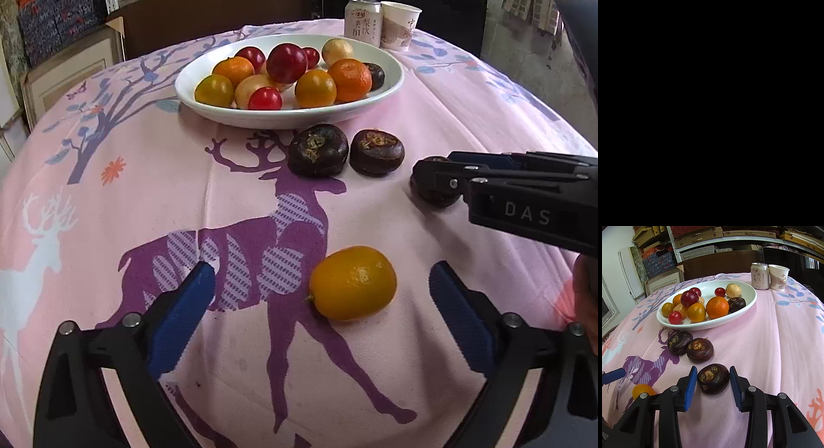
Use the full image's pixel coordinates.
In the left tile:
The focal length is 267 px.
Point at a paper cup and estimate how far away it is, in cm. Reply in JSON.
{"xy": [399, 24], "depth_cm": 37.2}
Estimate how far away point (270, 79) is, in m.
0.23
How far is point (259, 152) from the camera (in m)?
0.21
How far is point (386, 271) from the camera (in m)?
0.12
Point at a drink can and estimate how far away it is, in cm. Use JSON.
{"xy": [362, 22], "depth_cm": 36.6}
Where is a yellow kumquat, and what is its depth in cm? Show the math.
Position in the image: (353, 282)
Edges: (311, 299), (393, 268)
Span in the image = sqrt((393 - 311)**2 + (299 - 268)**2) = 88 px
Actual span ~ 4.0 cm
Depth = focal length * actual span / span in the image = 267 * 4.0 / 88 = 12.1 cm
